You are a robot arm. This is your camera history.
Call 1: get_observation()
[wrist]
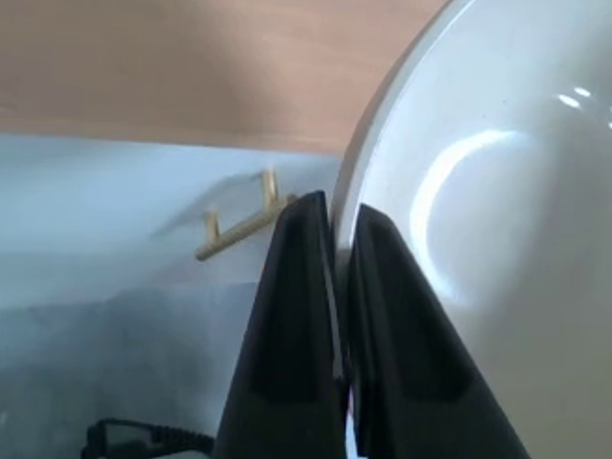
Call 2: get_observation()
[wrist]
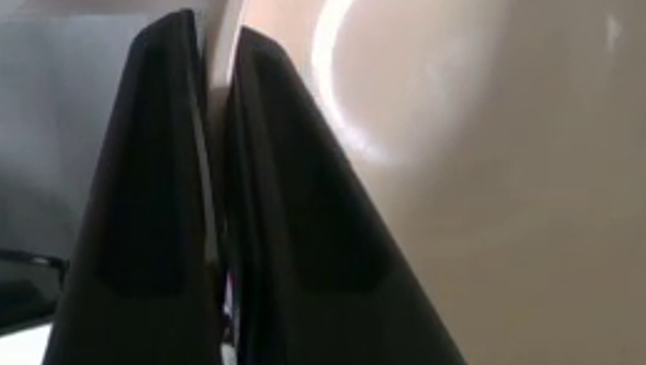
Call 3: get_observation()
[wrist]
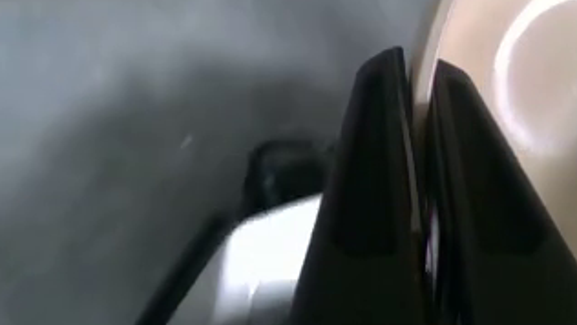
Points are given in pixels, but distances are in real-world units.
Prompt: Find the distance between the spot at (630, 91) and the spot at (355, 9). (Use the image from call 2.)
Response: ~62 mm

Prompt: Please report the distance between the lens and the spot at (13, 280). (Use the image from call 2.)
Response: ~536 mm

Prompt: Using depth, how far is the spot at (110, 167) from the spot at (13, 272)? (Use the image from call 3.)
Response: ~142 mm

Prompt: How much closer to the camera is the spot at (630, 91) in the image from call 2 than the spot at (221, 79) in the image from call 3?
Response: 525 mm

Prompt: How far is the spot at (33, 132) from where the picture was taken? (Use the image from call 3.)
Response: ~659 mm

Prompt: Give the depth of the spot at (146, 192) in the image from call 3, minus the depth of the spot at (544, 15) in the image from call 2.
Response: 523 mm

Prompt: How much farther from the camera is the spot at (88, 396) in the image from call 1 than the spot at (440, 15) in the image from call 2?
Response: 732 mm

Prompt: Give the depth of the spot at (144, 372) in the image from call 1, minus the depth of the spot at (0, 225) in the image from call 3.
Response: 291 mm

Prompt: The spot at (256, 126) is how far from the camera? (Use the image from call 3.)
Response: ~730 mm

